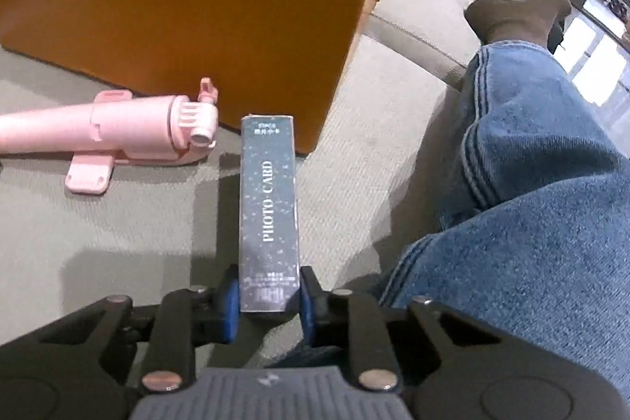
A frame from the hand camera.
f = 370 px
Q: Before I do anything, I need to know how wide the grey box located at x=267, y=185 is. Answer in a sentence.
A: The real width of the grey box located at x=267, y=185 is roughly 2.1 cm.
Q: Which of the grey box located at x=267, y=185 and the orange box located at x=144, y=9 is the camera farther from? Answer in a sentence.
A: Of the grey box located at x=267, y=185 and the orange box located at x=144, y=9, the one with the larger depth is the orange box.
